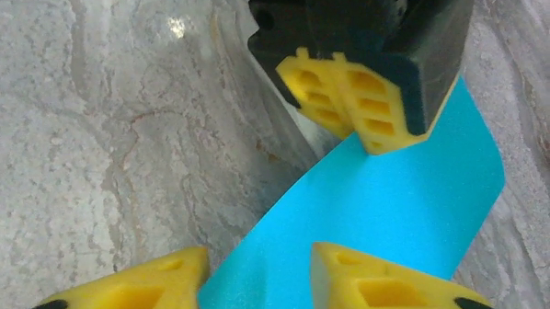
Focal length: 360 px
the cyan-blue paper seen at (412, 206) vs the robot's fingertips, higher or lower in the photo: higher
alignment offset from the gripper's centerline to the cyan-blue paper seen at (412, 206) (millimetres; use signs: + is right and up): [68, -27]
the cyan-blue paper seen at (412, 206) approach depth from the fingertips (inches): 2.3
